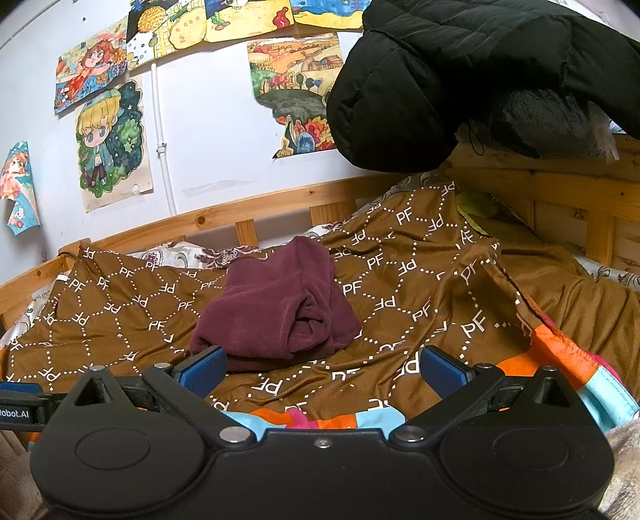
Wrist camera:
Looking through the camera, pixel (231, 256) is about 0.702 m away.
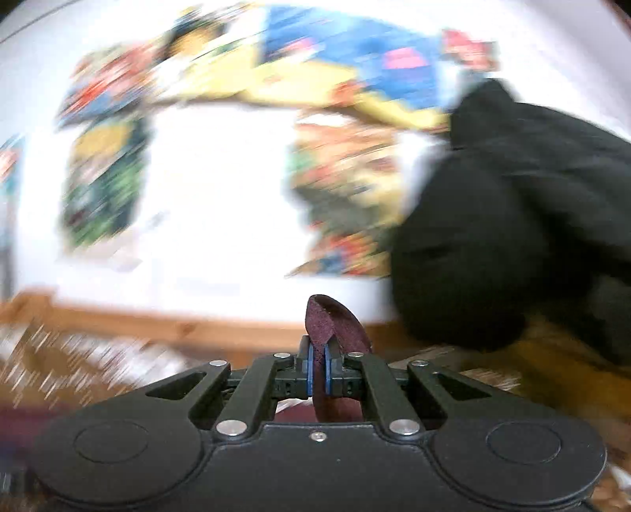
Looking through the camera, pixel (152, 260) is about 0.570 m away.
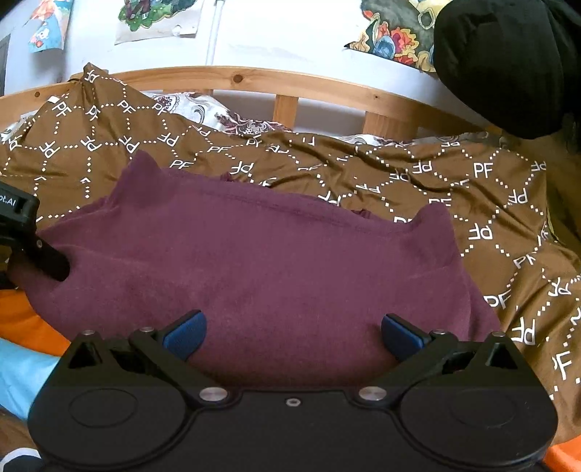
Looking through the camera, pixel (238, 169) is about 0.360 m away.
